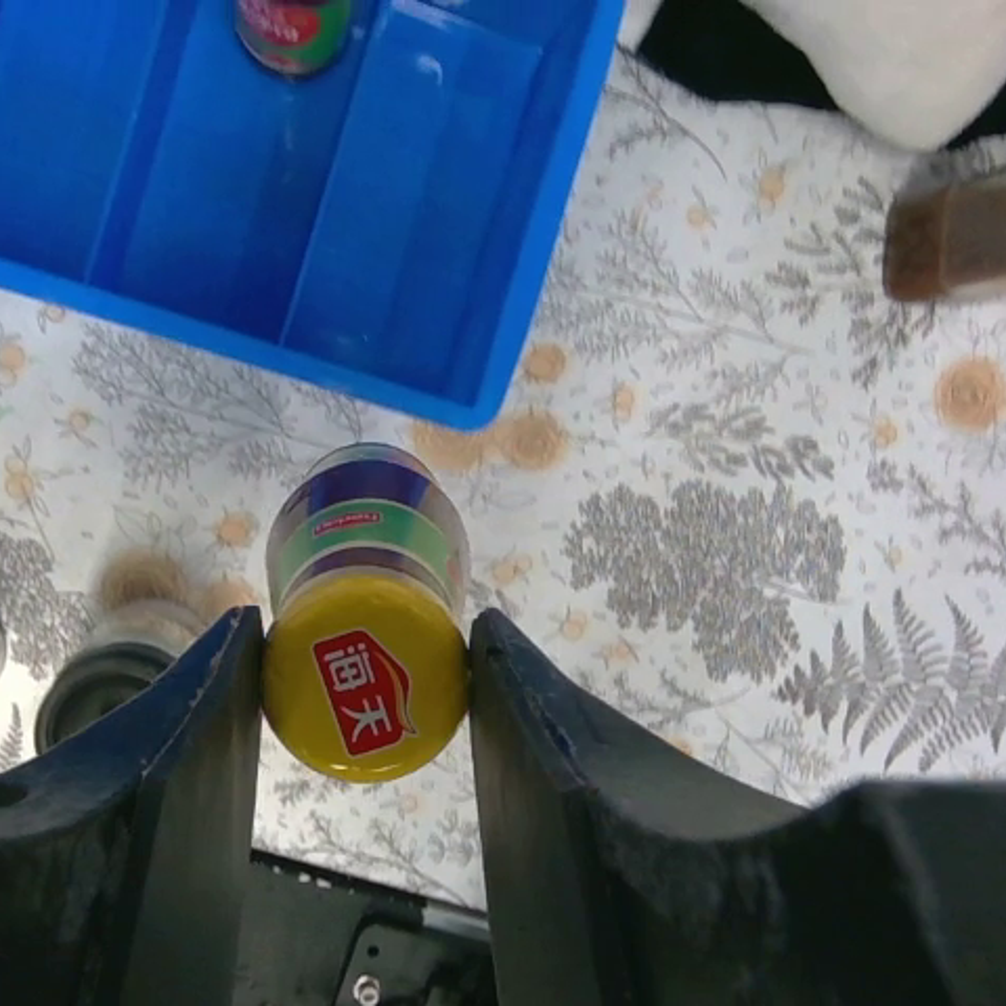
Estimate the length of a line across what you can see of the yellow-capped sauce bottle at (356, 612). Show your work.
Real size ≈ 2.8 cm
Endpoints: (276, 611), (460, 614)
Size in the image = √((460 − 276)² + (614 − 611)²) = 184 px
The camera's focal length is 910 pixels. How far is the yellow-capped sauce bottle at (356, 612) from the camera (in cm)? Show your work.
Depth = focal length × real size ÷ size in the image = 910 × 2.8 ÷ 184 = 13.8 cm
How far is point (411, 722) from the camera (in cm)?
13.7
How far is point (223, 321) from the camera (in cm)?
42.8
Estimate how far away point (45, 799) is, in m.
0.073
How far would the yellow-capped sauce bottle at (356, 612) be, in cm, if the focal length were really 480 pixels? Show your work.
Depth = focal length × real size ÷ size in the image = 480 × 2.8 ÷ 184 = 7.3 cm
